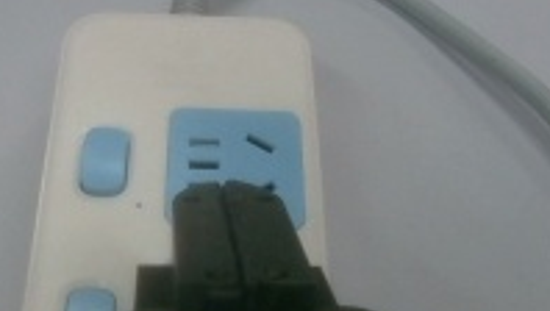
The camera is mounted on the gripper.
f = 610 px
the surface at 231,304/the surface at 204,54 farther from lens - The surface at 204,54
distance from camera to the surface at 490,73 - 22.1 cm
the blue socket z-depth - 15.6 cm
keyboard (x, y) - Can't see any keyboard
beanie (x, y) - Beanie not visible
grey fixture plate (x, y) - No grey fixture plate in this image
